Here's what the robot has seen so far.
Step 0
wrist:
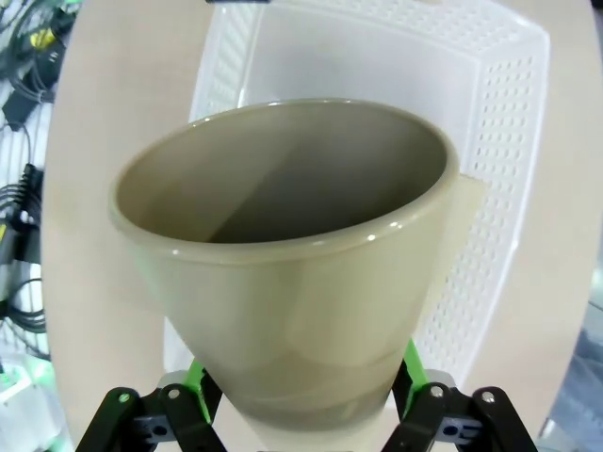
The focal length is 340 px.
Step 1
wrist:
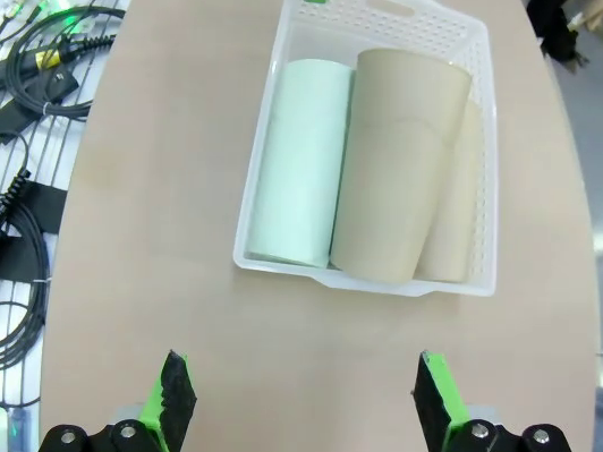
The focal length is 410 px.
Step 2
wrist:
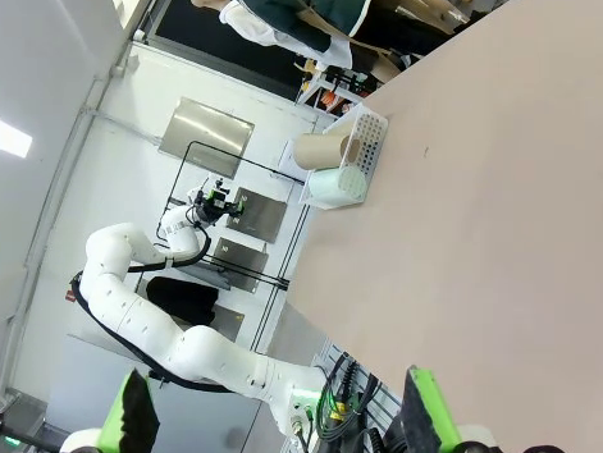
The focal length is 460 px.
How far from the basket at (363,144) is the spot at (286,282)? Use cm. Estimated: 363.3 centimetres.
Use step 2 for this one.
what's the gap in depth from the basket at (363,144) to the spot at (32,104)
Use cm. About 189.2 centimetres.
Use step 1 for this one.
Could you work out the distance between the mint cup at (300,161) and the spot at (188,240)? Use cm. approx 12.8 centimetres
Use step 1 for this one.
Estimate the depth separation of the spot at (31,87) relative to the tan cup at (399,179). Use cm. Around 23.7 centimetres, I think.
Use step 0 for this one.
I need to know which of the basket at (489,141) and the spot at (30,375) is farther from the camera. Looks like the spot at (30,375).
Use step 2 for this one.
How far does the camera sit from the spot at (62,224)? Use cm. I'd say 405.8 centimetres.
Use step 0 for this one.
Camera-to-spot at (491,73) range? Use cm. Estimated at 22.7 centimetres.
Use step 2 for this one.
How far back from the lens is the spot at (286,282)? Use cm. Its depth is about 448.3 centimetres.
